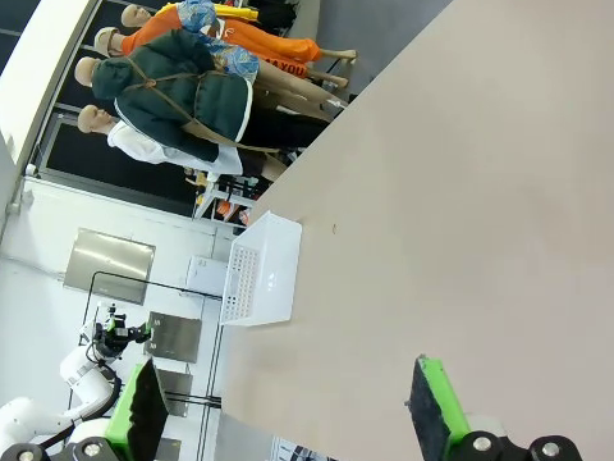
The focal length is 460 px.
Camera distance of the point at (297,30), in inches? 188.2
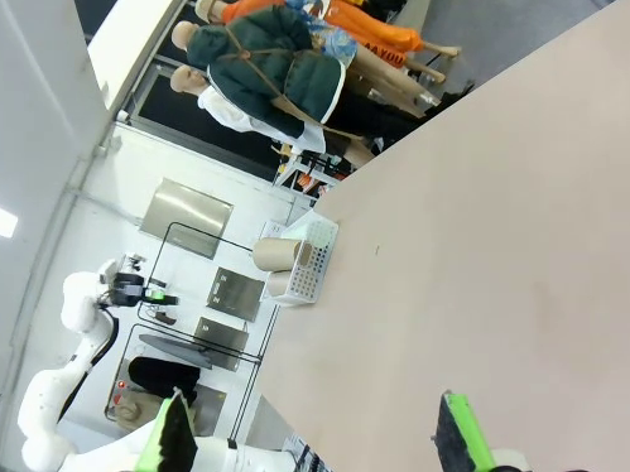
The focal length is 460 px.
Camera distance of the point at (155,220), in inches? 168.4
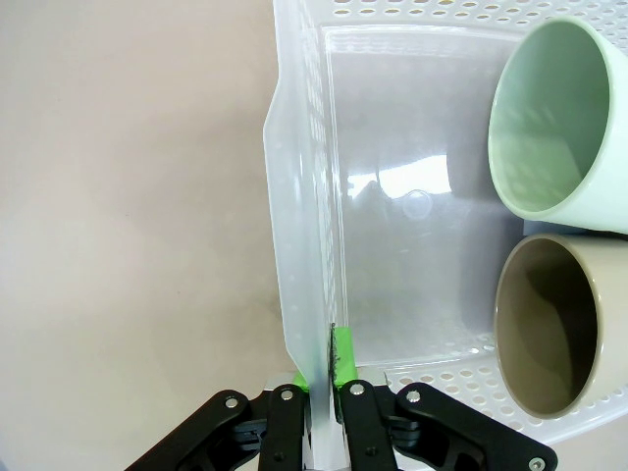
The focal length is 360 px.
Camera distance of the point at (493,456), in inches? 2.6
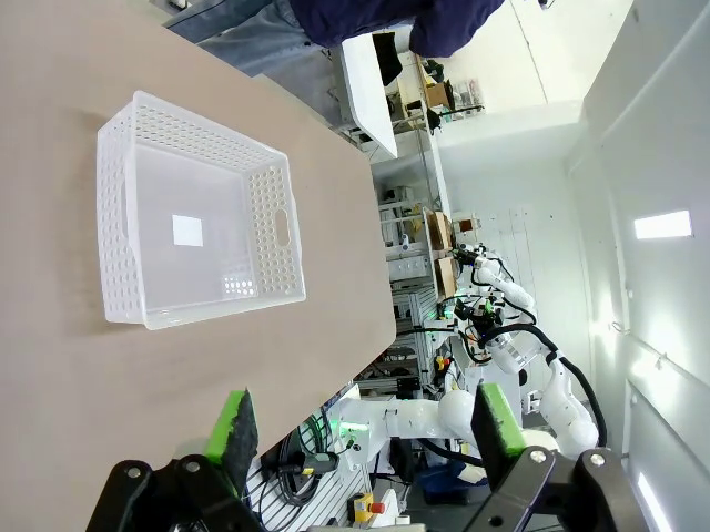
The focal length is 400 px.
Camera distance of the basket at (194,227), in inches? 18.2
